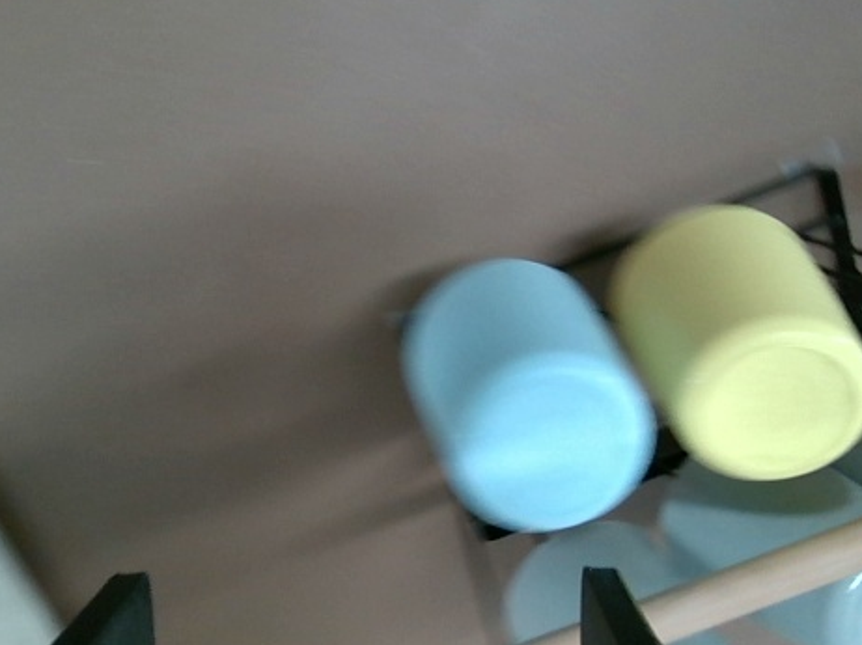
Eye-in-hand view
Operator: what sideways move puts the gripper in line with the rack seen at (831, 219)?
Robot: 22.3 cm right.
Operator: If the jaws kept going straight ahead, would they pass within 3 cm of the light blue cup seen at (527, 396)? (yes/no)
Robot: No.
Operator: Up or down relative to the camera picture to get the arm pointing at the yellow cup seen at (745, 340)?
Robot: Up.
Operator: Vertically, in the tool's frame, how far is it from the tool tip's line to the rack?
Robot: 9.1 cm up.
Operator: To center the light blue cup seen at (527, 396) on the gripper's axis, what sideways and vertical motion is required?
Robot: 4.4 cm right and 3.0 cm up.
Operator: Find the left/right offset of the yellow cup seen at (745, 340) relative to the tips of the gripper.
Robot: 10.3 cm right.
